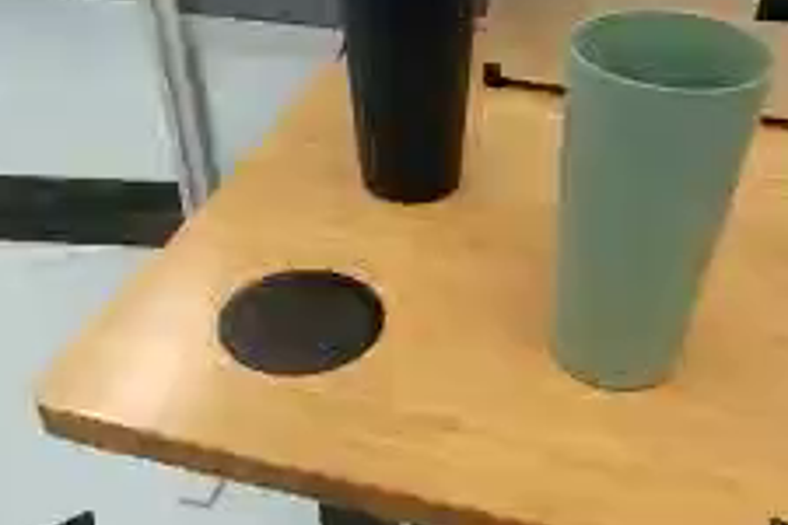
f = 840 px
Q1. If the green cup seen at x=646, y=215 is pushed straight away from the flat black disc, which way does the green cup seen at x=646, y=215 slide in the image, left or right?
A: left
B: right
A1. B

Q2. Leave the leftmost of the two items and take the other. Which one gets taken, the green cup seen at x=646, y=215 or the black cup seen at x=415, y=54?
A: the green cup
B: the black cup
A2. A

